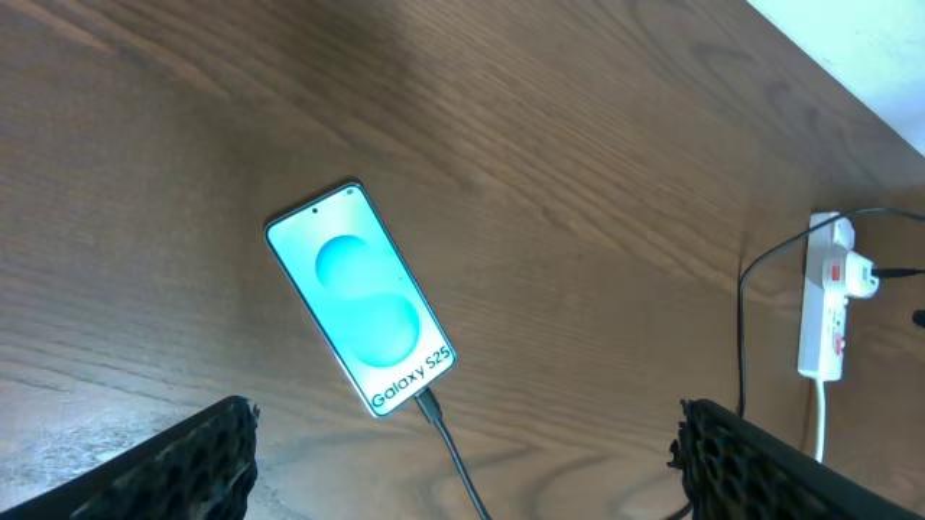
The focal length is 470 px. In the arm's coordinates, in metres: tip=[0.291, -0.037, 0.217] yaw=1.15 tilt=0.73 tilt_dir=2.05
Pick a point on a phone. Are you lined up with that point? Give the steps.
Phone: pixel (328, 240)
Where the gripper would land if lowered straight down: (285, 342)
Offset right in the picture ≈ 0.021 m
Offset up in the picture ≈ 0.064 m
Picture right, in the arm's axes = (cos(yaw), sin(yaw)) = (cos(1.15), sin(1.15)) = (0.408, 0.913)
Picture up, in the arm's axes = (-sin(yaw), cos(yaw)) = (-0.913, 0.408)
Move = offset right × picture right + offset up × picture up = 0.021 × (0.408, 0.913) + 0.064 × (-0.913, 0.408) = (-0.050, 0.045) m
New position = tip + move = (0.291, -0.037) + (-0.050, 0.045) = (0.241, 0.008) m
Distance to move = √((-0.050)² + 0.045²) = 0.067 m
Lined up (within 0.02 m)? 0.067 ≥ 0.02, so no
